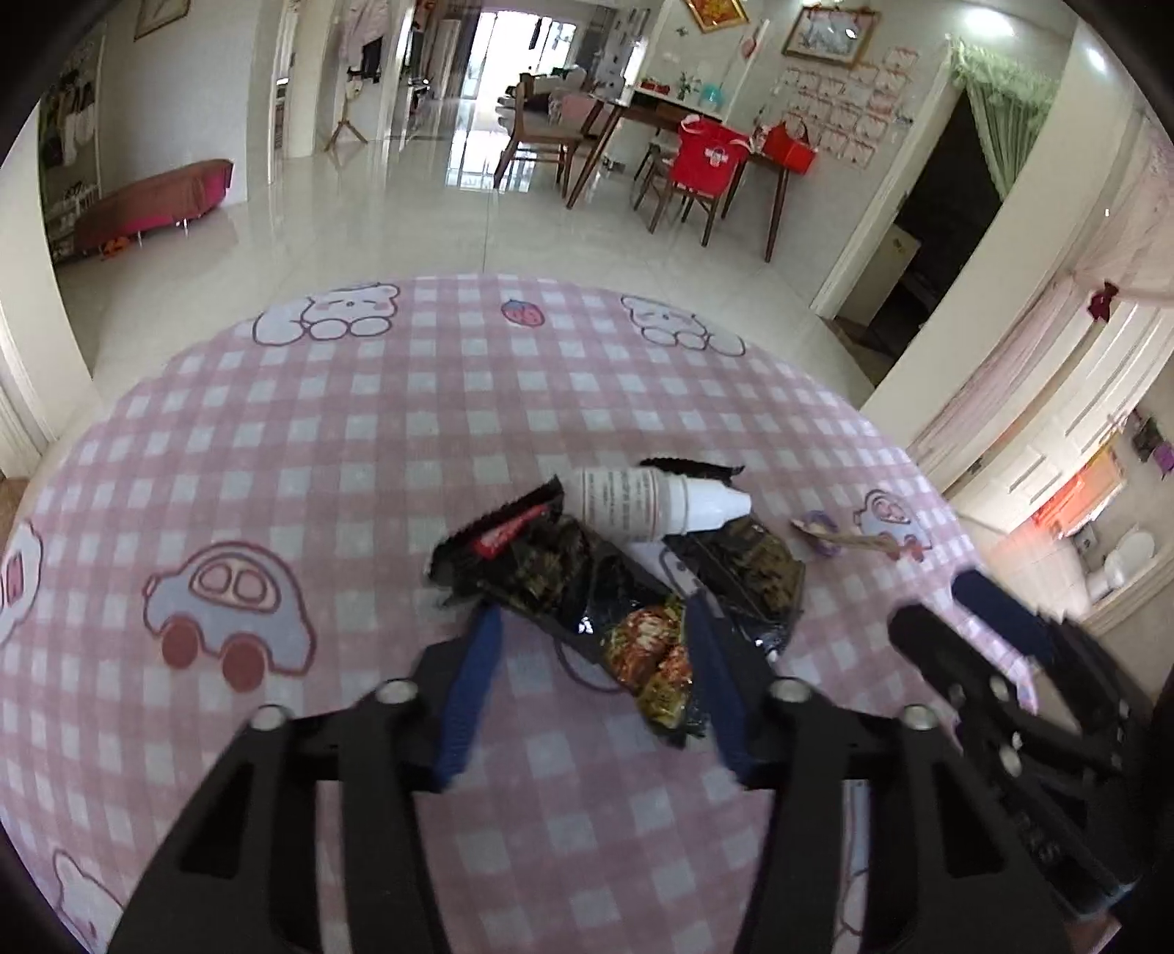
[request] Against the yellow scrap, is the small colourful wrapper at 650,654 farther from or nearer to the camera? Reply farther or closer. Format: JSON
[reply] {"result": "closer"}
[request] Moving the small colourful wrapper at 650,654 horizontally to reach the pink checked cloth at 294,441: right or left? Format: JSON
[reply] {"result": "left"}
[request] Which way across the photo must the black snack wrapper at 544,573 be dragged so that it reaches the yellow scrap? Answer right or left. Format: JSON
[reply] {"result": "right"}
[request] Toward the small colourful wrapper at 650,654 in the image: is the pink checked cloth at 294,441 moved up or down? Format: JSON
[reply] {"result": "down"}
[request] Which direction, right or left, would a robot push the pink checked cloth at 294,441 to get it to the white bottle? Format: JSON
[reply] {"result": "right"}
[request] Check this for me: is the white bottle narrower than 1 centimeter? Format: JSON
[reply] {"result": false}
